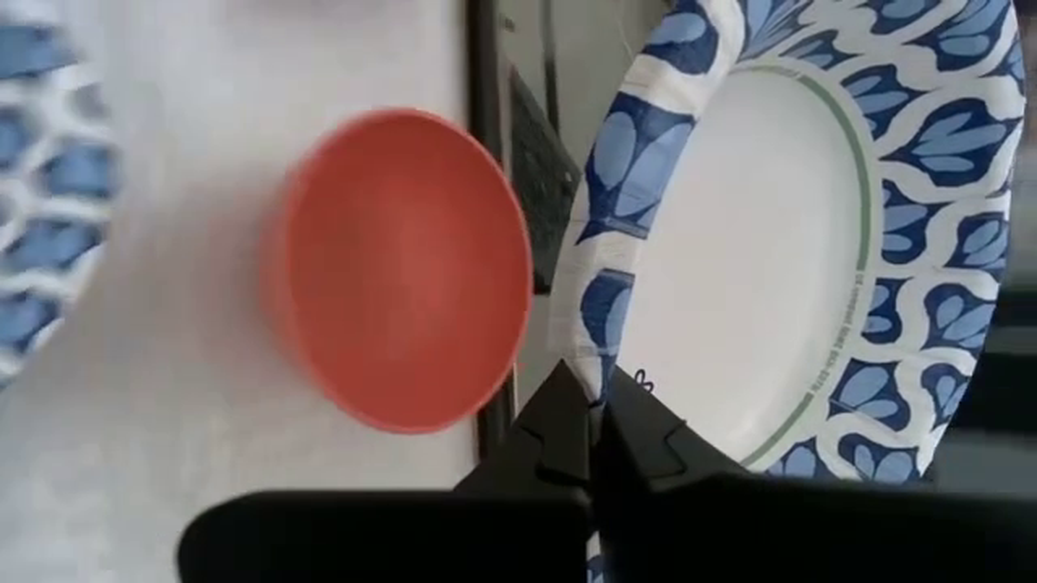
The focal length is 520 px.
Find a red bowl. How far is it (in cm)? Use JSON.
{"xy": [401, 266], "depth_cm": 30.7}
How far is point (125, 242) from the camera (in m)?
0.21
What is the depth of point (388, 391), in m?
0.25
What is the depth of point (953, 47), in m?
0.14
